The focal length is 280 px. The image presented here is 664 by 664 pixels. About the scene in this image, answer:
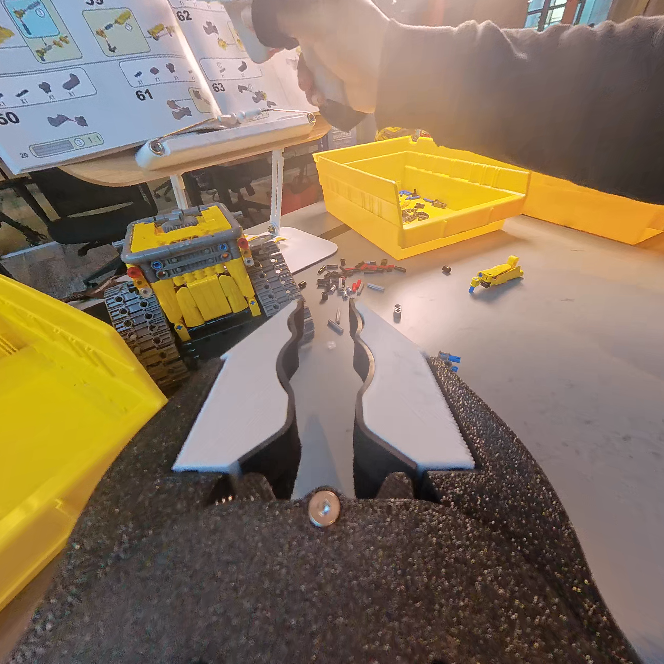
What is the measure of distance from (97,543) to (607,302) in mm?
399

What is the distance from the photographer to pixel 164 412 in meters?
0.075

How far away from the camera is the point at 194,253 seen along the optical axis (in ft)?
0.702

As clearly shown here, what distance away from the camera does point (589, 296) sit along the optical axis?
0.951ft

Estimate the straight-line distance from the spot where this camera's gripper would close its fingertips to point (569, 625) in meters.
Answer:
0.131

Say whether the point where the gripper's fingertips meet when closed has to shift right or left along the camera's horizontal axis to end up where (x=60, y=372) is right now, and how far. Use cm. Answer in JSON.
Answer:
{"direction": "left", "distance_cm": 26.9}

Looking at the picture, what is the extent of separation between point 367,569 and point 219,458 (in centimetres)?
3.9

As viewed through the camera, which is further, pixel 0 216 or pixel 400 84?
pixel 0 216

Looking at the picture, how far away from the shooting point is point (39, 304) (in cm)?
19.6

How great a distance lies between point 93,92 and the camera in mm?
222

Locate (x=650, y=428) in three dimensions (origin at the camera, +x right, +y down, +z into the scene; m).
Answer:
(0.209, 0.064, 0.183)

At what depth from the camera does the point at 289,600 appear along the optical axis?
0.041 m

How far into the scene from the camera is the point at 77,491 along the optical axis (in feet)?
0.475

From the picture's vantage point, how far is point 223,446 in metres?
0.067

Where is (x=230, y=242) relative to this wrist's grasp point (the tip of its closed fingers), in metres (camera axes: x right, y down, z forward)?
(-0.080, -0.056, 0.067)

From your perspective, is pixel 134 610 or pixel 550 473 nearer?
pixel 134 610

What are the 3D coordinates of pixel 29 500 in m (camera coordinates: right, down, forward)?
(-0.149, 0.083, 0.137)

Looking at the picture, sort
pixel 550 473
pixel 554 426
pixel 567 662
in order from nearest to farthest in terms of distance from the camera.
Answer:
pixel 567 662, pixel 550 473, pixel 554 426

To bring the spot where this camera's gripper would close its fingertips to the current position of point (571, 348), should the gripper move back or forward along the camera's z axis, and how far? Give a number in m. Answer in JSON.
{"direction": "forward", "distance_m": 0.089}

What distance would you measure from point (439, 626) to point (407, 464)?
28 millimetres

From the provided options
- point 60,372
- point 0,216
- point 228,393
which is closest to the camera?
point 228,393

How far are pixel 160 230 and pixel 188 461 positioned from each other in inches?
9.21

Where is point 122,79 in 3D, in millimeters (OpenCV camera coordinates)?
(-173, -208, 230)

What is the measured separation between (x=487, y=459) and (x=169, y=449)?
0.246 ft

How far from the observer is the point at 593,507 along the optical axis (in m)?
0.154

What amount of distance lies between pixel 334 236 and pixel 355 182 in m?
0.094
